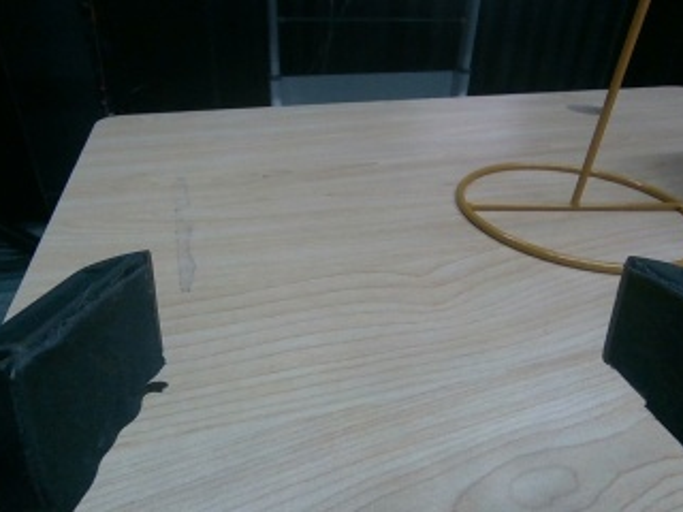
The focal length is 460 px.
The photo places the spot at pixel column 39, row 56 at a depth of 46.2in.
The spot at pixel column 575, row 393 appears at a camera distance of 7.2in.
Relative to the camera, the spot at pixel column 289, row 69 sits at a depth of 68.6in.
